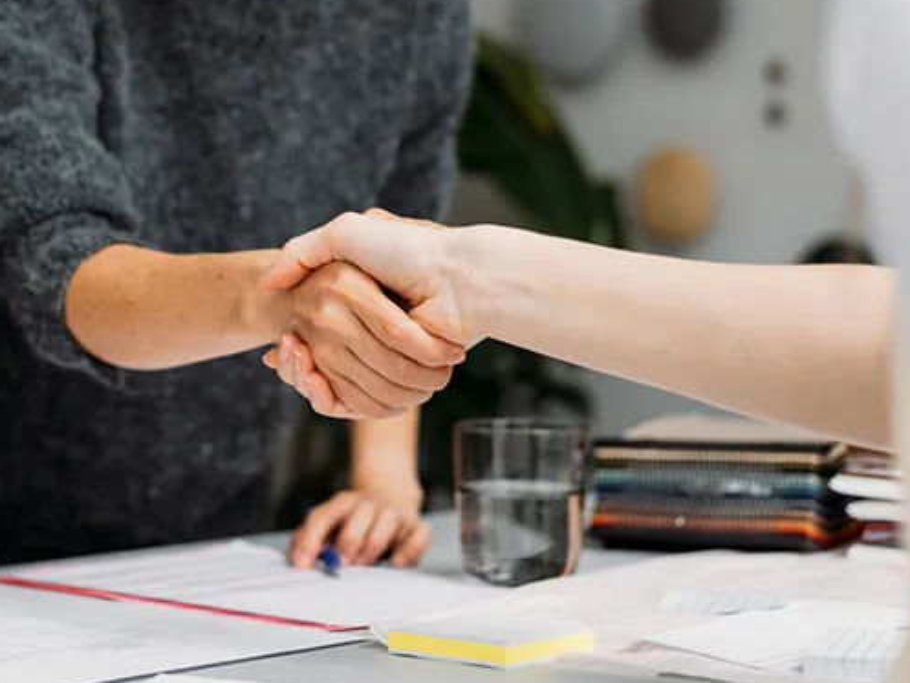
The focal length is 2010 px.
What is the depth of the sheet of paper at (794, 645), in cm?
121.8
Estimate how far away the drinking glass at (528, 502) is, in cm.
149.0
